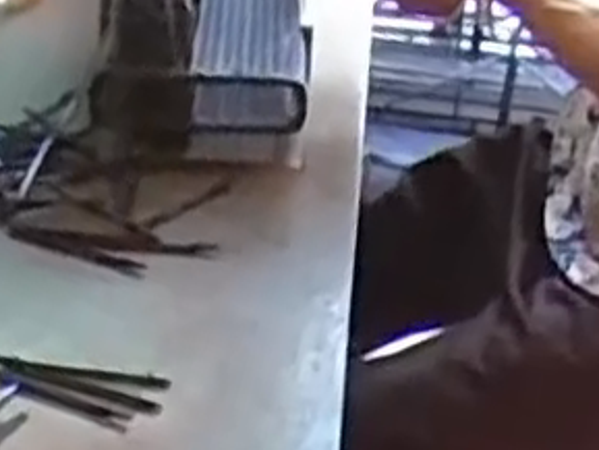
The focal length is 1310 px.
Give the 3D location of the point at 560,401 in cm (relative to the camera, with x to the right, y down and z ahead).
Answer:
(17.8, 12.0, 89.5)

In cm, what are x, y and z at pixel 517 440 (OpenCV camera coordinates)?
(14.9, 14.7, 90.0)

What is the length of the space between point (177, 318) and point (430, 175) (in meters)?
0.36

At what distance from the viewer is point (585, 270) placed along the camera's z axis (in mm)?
944

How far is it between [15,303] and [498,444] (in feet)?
1.12

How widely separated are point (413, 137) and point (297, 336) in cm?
173.8

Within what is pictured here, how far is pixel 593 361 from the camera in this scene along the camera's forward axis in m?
0.89

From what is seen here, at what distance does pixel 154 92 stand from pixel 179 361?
246 mm

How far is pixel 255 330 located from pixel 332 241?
140mm

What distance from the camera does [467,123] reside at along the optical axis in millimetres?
2512

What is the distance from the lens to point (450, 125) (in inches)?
98.69

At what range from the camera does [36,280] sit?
81.0 centimetres

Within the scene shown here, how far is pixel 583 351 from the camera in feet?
2.92

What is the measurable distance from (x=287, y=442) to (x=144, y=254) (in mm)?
201

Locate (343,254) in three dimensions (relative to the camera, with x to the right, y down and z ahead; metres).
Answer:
(0.030, 0.020, 0.906)

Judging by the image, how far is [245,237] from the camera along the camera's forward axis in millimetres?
892

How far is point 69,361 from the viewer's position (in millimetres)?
747

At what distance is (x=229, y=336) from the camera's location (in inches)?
30.88
